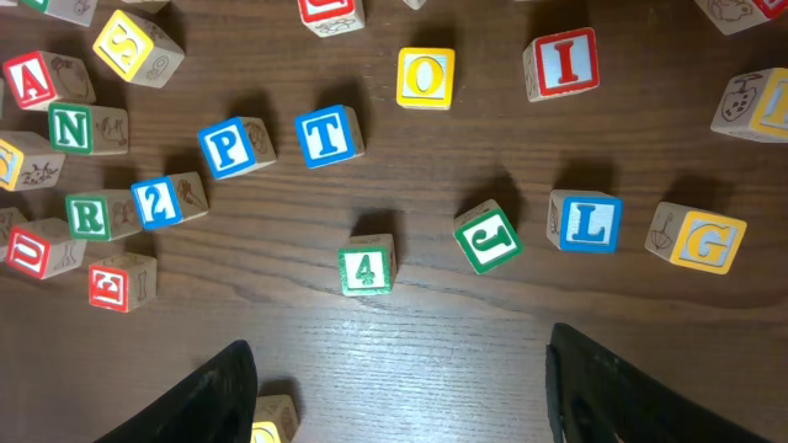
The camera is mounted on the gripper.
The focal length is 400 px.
Operator: Seen from the camera, is the motion left or right when the hand shifts sideways from where the yellow cube at (425,73) is to where the red-faced cube at (559,55) is?
Robot: right
Operator: Scanning the image like a line of English text, which would you come to first, the yellow cube at (425,73) or the red-faced cube at (559,55)?
Robot: the yellow cube
